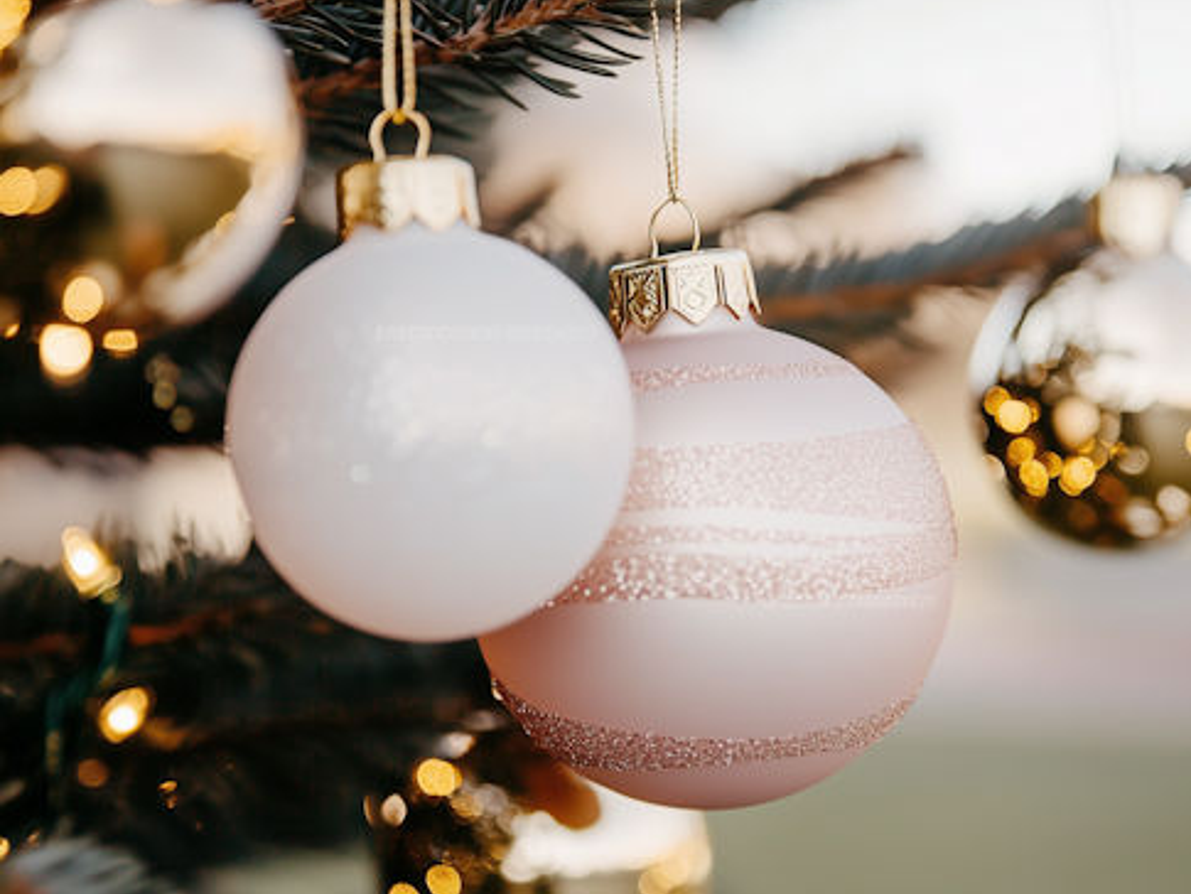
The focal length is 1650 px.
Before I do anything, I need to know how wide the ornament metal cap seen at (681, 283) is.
0.024 m
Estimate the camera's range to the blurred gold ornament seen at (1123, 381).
0.381 m
